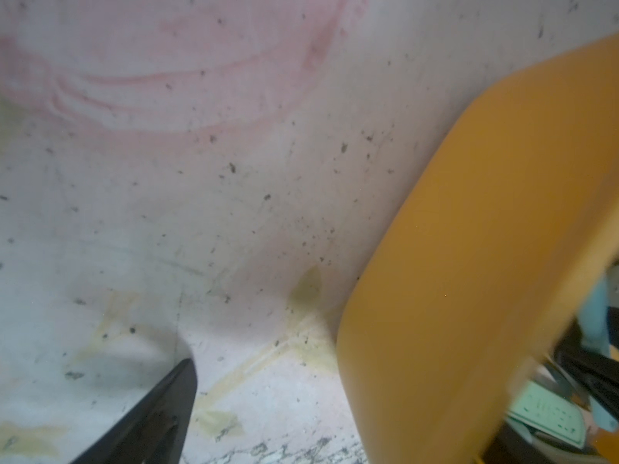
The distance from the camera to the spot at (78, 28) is 65 mm.
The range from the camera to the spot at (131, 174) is 76 mm.
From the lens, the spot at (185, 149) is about 78 mm away.
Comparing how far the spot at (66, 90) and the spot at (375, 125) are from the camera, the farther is the spot at (375, 125).
